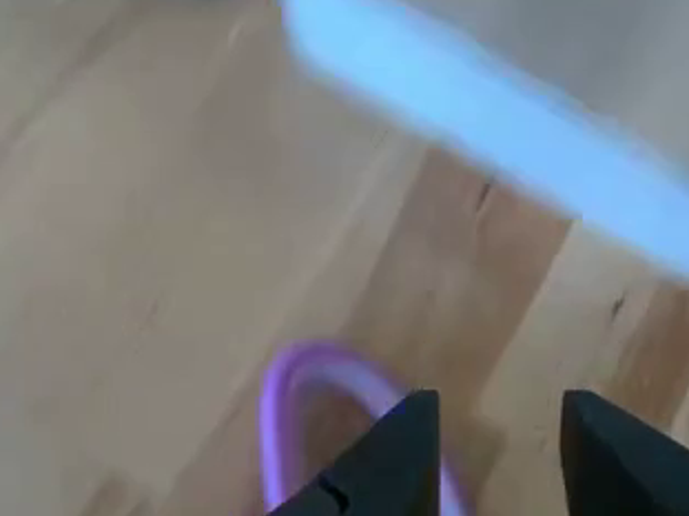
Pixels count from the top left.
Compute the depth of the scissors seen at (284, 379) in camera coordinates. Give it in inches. Approximately 5.8 inches.
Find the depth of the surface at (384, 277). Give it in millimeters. Approximately 160 millimeters.
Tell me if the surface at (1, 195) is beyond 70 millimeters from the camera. Yes.
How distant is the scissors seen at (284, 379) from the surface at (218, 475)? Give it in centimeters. Approximately 2.3 centimeters.
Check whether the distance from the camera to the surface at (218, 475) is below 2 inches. No.
